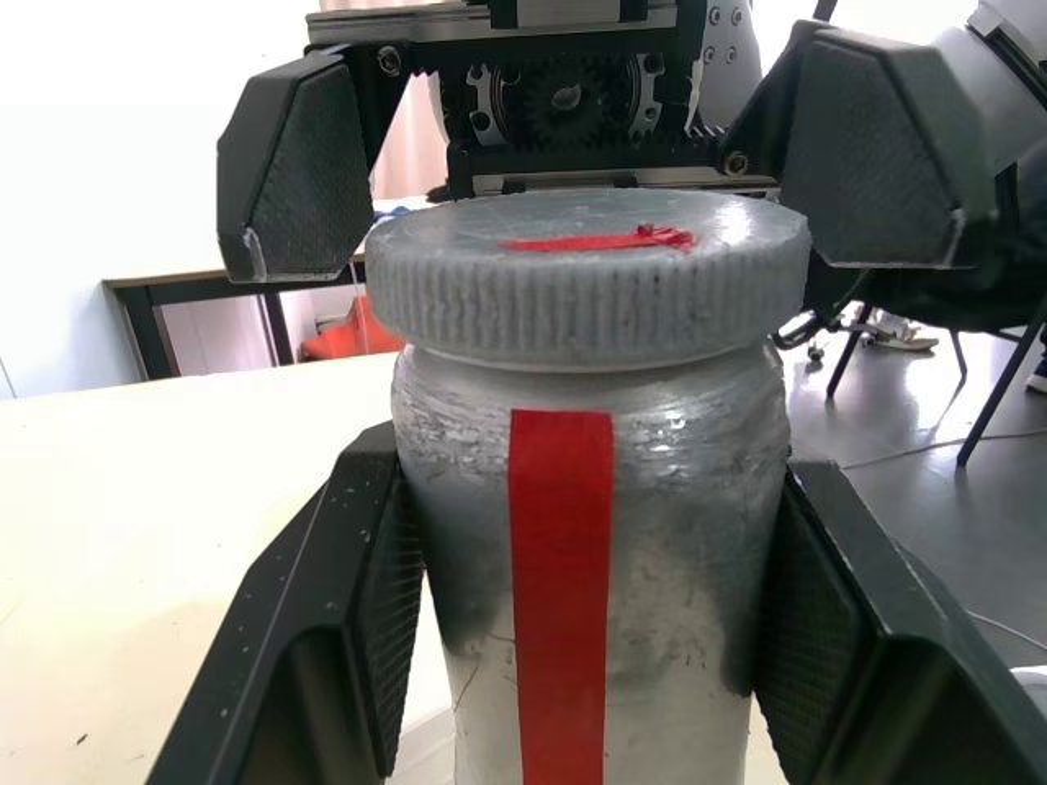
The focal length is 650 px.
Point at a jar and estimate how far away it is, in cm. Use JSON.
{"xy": [591, 421], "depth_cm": 6.0}
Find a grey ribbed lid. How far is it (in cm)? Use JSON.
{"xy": [463, 295], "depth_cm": 5.8}
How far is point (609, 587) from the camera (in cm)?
6.4
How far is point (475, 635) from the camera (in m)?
0.074
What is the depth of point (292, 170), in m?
0.082
